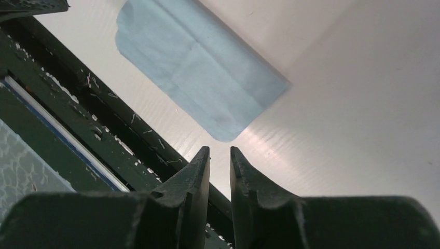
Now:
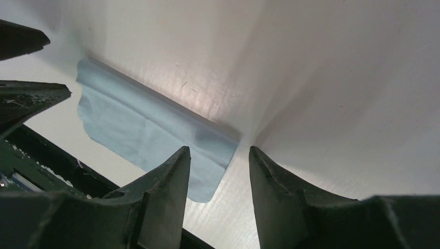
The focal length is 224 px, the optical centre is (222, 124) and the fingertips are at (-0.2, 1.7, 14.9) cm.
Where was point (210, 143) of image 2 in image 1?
[258, 80]
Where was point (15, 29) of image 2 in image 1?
out of view
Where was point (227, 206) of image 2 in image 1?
[249, 149]
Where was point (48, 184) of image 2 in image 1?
[48, 95]
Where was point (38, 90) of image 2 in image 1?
out of view
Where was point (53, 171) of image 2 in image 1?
[59, 82]
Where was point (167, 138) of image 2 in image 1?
[211, 67]
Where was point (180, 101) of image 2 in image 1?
[239, 31]
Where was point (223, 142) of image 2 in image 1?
[272, 82]
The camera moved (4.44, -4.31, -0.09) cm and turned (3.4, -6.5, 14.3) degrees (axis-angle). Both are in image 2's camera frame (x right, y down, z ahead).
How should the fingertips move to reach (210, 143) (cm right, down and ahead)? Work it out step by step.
Match in image 1: (258, 80)
Lens distortion: small
Corrected for the turn = (258, 80) rotated by (-3.4, 6.5, -14.3) degrees = (273, 82)
Parallax in x = 273 − 210 = 63 px
Pixels from centre = 273 − 222 = 51 px
Depth = (focal length × move right − pixels from centre × move ahead) / parallax = (224 × 4.44 − 51 × (-0.09)) / 63 = (994.56 − (-4.59)) / 63 = 999.15 / 63 = 15.9 cm
Right of the camera = (x − centre x) × depth / focal length = (210 − 222) × 15.9 / 224 = -0.9 cm
Down from the camera = (y − centre y) × depth / focal length = (143 − 124) × 15.9 / 224 = 1.3 cm
Offset = (right, down, depth) − fingertips = (-0.9, 1.3, 15.9) − (-0.2, 1.7, 14.9) = (-0.7, -0.4, 1.0) cm
Between the fingers? maybe
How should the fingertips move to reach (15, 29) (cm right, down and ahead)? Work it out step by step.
Match in image 1: out of view, so can't triangulate
Depth by eye ≈ 15.1 cm
Right of the camera ≈ -14.1 cm
Down from the camera ≈ -6.5 cm
Offset = (right, down, depth) − fingertips = (-14.1, -6.5, 15.1) − (-0.2, 1.7, 14.9) = (-13.9, -8.2, 0.2) cm
Between the fingers? no
